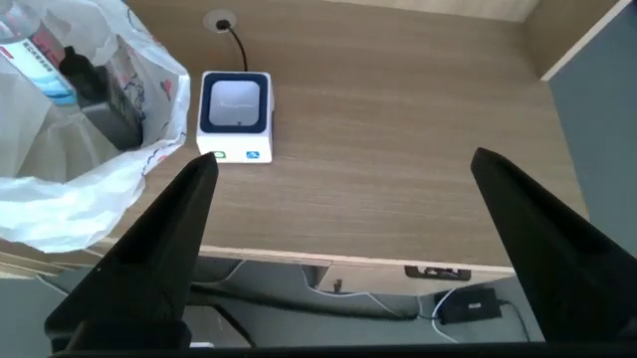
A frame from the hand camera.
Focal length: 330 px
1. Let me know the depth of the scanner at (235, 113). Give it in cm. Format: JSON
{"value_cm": 43.3}
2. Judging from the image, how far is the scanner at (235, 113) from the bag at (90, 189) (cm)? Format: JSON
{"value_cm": 19.0}
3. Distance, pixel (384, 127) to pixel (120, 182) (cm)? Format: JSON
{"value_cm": 37.5}
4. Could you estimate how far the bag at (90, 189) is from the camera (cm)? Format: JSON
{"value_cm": 35.3}
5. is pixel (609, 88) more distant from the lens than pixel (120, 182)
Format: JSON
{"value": true}
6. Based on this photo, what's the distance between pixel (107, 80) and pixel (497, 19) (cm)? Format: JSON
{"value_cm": 70.2}
